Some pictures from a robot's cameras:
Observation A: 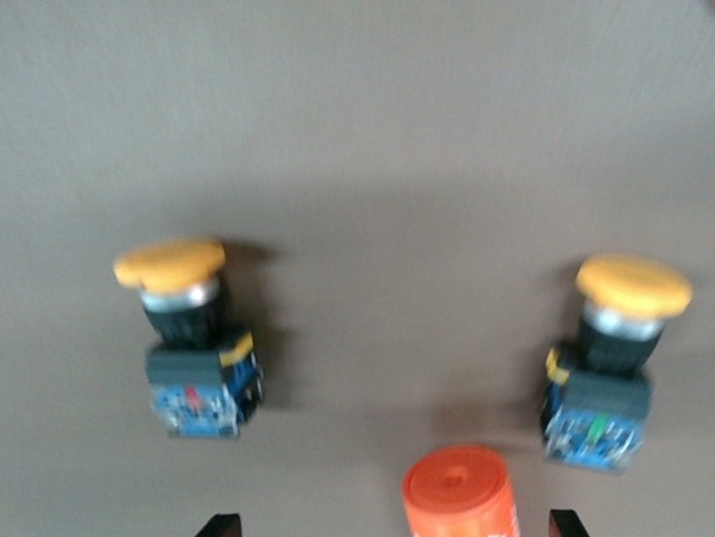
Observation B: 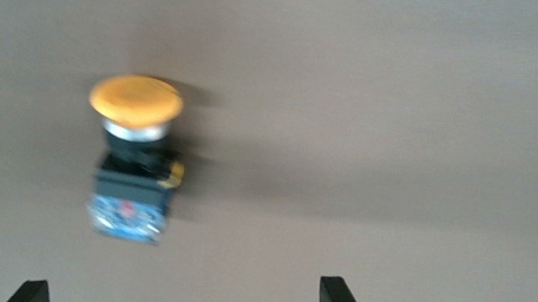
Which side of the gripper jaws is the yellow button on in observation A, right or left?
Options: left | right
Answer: right
